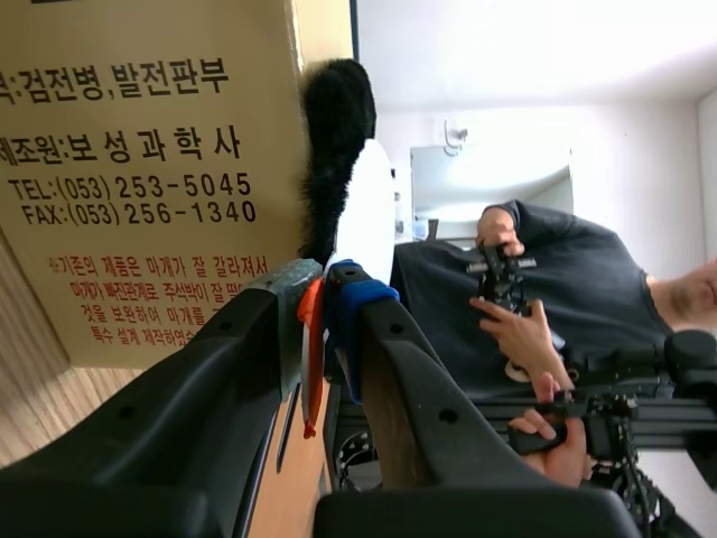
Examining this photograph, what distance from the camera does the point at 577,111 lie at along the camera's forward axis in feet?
8.224

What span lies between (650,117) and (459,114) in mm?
1070

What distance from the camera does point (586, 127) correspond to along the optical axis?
2.502 meters

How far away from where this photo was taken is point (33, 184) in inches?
4.86

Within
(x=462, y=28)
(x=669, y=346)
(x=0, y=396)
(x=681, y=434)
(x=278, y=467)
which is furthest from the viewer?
(x=462, y=28)

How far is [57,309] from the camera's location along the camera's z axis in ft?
0.485

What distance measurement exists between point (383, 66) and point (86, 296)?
2261 mm

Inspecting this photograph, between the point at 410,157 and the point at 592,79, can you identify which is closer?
the point at 592,79

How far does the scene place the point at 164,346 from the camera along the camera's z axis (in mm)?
151

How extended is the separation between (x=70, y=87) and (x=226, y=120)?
1.59 inches

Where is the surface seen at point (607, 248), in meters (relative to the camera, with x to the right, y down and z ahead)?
(0.528, -0.039, 0.948)

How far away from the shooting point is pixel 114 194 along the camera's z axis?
0.123 metres

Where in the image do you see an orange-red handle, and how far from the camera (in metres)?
[307, 392], 0.102 metres

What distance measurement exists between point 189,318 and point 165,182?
1.84 inches

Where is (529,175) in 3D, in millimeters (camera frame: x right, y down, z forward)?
(1034, -575, 2760)

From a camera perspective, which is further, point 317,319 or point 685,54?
point 685,54

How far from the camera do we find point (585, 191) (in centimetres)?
250.2

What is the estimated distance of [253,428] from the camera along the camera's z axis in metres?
0.094
